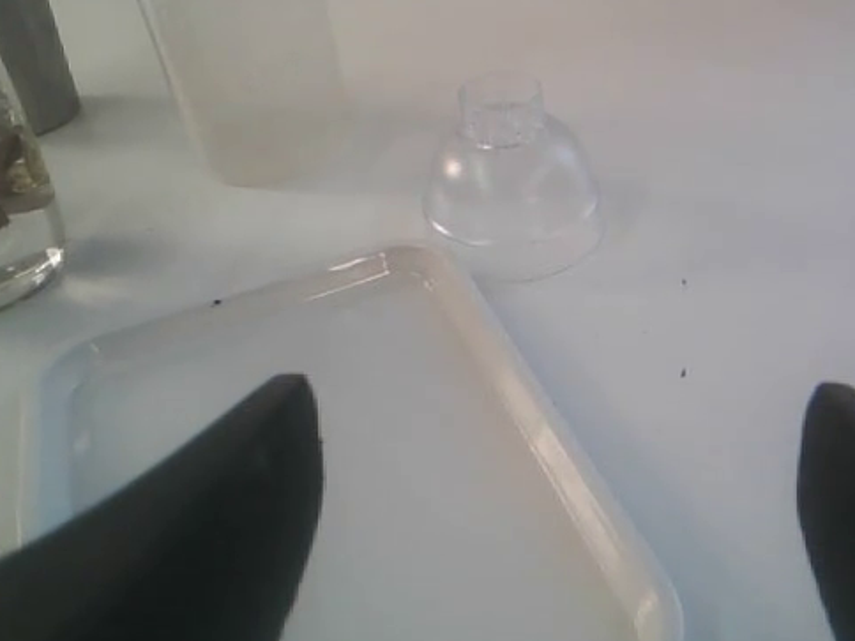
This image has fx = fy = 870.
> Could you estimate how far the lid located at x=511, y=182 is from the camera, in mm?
The camera is 399 mm from the lid located at x=511, y=182.
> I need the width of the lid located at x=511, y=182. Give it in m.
About 0.087 m across.
